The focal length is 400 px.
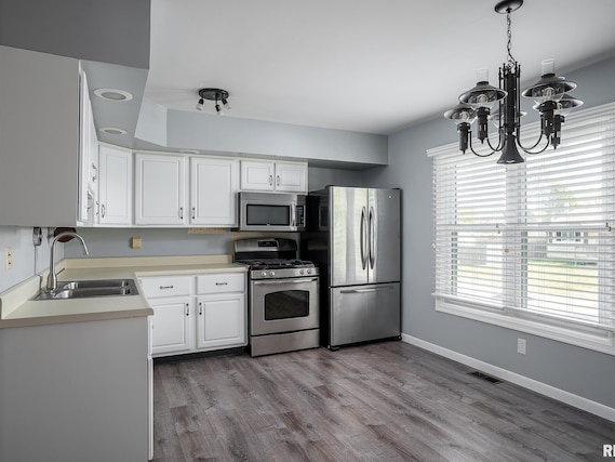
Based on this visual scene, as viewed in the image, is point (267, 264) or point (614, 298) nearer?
point (614, 298)

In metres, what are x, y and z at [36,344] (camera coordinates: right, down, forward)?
(-1.16, 0.49, 1.73)

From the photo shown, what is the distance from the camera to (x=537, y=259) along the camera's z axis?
3.14 m

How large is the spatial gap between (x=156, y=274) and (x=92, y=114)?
1599 millimetres

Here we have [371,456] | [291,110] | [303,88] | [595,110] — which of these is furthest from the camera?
[291,110]

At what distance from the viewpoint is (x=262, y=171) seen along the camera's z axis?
446 centimetres

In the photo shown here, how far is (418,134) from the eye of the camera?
4.36m

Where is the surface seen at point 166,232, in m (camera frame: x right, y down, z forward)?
(-1.51, 0.01, 4.36)

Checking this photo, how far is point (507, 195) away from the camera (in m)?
3.38

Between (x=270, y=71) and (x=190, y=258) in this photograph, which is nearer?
(x=270, y=71)

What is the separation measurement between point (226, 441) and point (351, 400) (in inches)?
38.9

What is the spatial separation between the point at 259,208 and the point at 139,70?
8.18ft

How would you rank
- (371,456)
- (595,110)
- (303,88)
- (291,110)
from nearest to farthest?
(371,456), (595,110), (303,88), (291,110)

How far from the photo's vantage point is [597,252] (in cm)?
273

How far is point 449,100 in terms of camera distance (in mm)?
3550

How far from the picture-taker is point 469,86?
320 cm

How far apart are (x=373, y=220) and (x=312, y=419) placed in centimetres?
235

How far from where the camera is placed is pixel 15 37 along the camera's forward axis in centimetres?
176

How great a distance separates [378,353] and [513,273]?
1.56 m

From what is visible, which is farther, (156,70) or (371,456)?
(156,70)

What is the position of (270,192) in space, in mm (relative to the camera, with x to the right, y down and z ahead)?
(-409, -432, 4494)

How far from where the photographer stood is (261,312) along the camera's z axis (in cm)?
410

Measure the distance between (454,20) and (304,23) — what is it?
0.82 m
